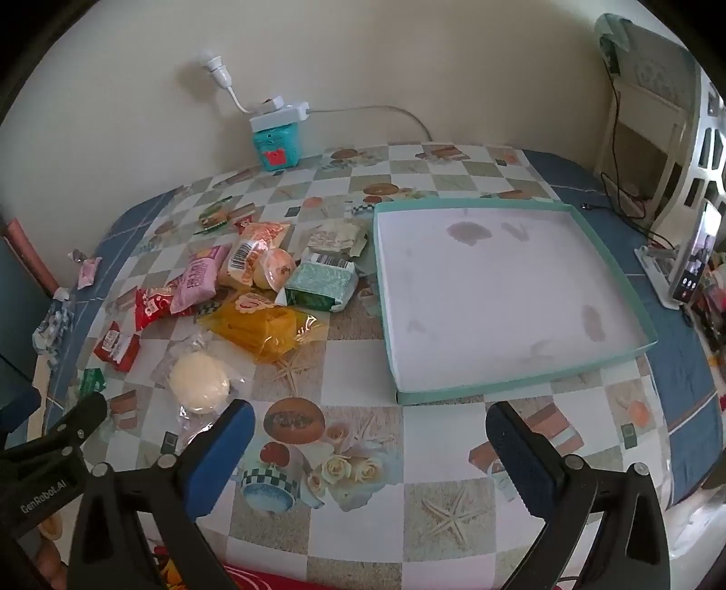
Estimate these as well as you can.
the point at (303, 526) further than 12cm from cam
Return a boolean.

true

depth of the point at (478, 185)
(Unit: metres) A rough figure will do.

about 0.38m

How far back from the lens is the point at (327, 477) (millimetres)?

about 182mm

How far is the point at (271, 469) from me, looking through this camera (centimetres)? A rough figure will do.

about 19cm

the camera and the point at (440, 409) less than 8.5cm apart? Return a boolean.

false

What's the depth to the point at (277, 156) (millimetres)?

about 454mm

